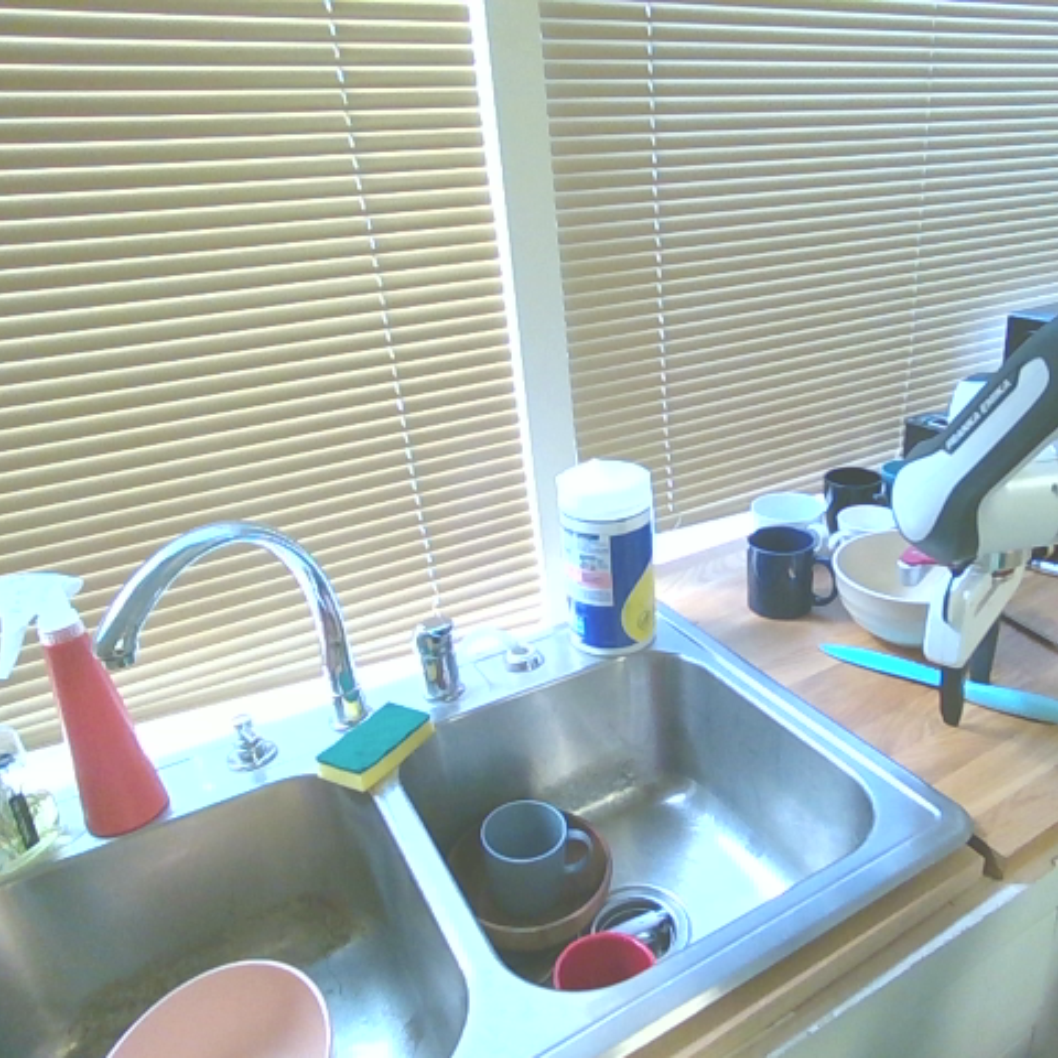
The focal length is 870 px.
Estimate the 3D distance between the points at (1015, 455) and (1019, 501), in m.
0.09
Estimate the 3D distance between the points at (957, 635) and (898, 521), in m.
0.14
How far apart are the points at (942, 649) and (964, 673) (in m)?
0.07
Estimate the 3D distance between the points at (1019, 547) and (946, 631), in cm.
11.8
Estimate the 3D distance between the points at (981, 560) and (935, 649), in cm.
9.2
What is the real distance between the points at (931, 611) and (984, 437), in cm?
22.6
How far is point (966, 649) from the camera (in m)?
0.80
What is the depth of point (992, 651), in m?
0.92
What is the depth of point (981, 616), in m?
0.82
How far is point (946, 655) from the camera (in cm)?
79.4
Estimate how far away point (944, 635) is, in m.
0.79
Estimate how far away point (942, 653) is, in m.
0.80
